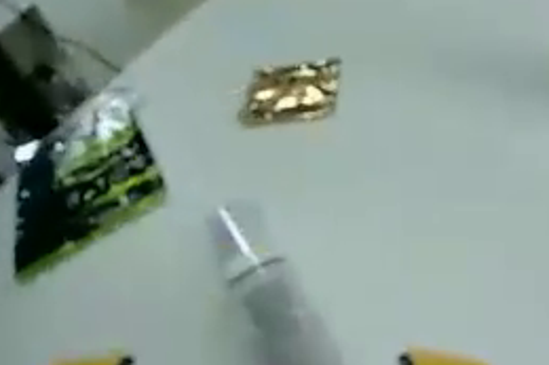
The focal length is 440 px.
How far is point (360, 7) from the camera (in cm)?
34.8
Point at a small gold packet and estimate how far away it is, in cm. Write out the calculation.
Location: (290, 93)
Endpoints: (245, 97), (335, 87)
Apparent size = sqrt((335 - 245)^2 + (97 - 87)^2) = 91 px
Actual size: about 6.2 cm
Depth = focal length * actual size / apparent size = 440 * 6.2 / 91 = 30.0 cm
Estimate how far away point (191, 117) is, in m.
0.309
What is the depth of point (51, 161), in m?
0.325
